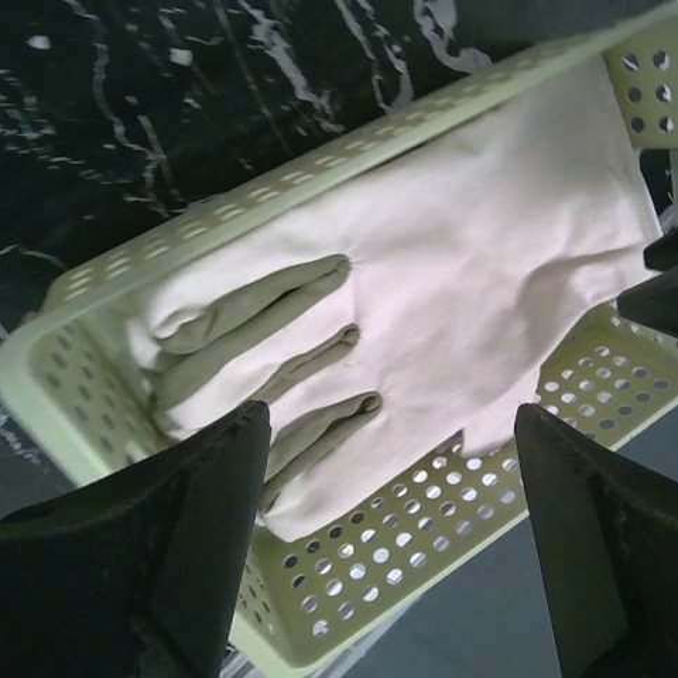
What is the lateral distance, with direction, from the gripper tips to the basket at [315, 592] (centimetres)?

4.1 centimetres to the left

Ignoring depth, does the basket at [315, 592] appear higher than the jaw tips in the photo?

no

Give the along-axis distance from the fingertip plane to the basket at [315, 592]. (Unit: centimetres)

0.5 centimetres

